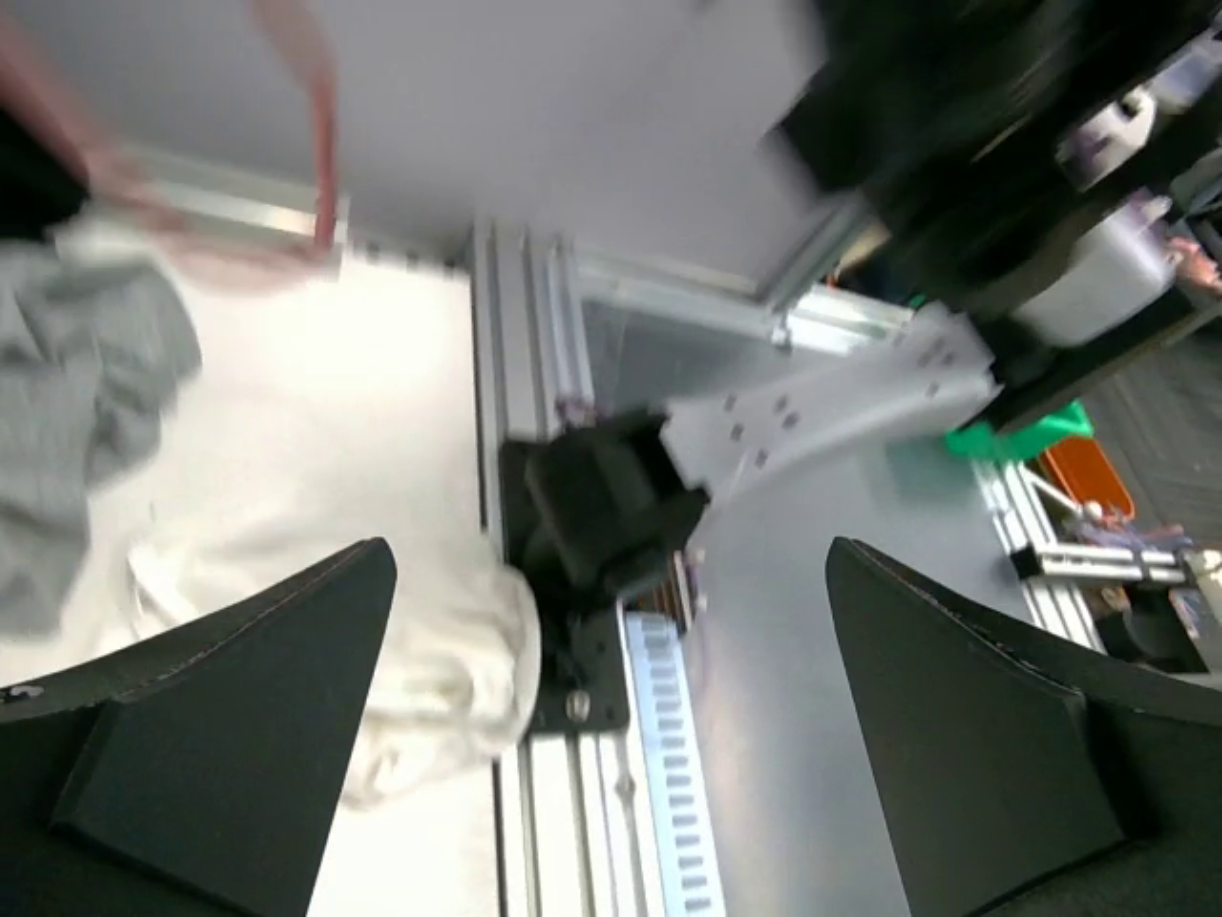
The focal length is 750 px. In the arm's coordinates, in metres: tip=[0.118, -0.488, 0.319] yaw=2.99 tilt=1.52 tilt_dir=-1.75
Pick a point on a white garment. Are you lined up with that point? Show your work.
White garment: pixel (455, 679)
Where the gripper would land if it went straight down: (379, 827)
Offset right in the image ≈ 0.021 m
Offset up in the image ≈ 0.066 m
Image right, in the arm's axes = (cos(yaw), sin(yaw)) = (cos(2.99), sin(2.99)) = (-0.989, 0.151)
Image up, in the arm's axes = (-sin(yaw), cos(yaw)) = (-0.151, -0.989)
Move = offset right × image right + offset up × image up = 0.021 × (-0.989, 0.151) + 0.066 × (-0.151, -0.989) = (-0.031, -0.062) m
Target = tip + move = (0.118, -0.488) + (-0.031, -0.062) = (0.087, -0.550) m
Length of the move = √((-0.031)² + (-0.062)²) = 0.069 m
Lined up (within 0.02 m)? 0.069 ≥ 0.02, so no
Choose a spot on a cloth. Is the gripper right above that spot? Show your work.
Cloth: pixel (100, 344)
Where the gripper would land if it went straight down: (379, 827)
Offset right in the image ≈ -0.202 m
Offset up in the image ≈ 0.229 m
Image right, in the arm's axes = (cos(yaw), sin(yaw)) = (cos(2.99), sin(2.99)) = (-0.989, 0.151)
Image up, in the arm's axes = (-sin(yaw), cos(yaw)) = (-0.151, -0.989)
Move = offset right × image right + offset up × image up = -0.202 × (-0.989, 0.151) + 0.229 × (-0.151, -0.989) = (0.165, -0.257) m
Target = tip + move = (0.118, -0.488) + (0.165, -0.257) = (0.283, -0.745) m
Length of the move = √(0.165² + (-0.257)²) = 0.305 m
Lined up (within 0.02 m)? 0.305 ≥ 0.02, so no
